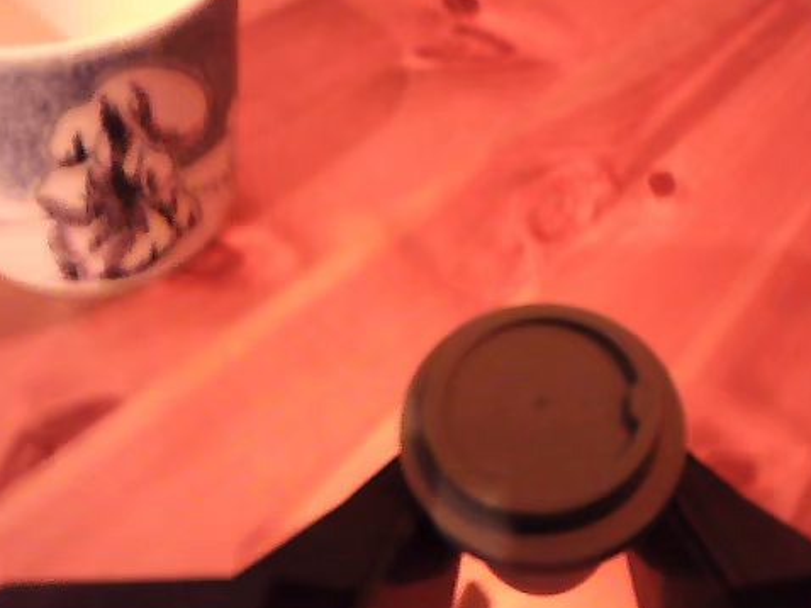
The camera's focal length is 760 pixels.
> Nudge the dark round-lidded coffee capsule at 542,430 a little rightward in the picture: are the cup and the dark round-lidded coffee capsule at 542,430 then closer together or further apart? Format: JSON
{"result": "further apart"}
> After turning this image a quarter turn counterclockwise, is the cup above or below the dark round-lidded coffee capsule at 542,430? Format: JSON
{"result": "below"}
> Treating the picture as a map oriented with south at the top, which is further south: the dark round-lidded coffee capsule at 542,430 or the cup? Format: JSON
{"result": "the cup"}
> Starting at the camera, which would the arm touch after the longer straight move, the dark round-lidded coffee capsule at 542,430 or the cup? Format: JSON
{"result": "the cup"}
